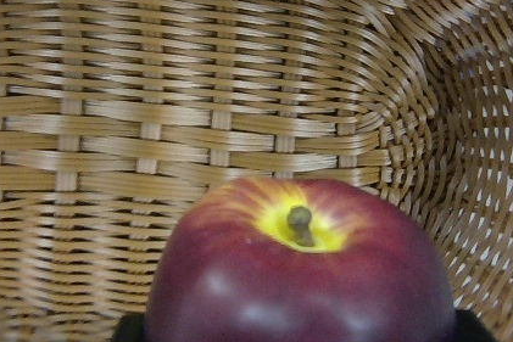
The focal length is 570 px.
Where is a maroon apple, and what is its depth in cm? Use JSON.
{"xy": [300, 306], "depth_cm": 13.0}
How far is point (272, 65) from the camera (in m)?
0.260
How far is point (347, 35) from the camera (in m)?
0.265
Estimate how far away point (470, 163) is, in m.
0.278
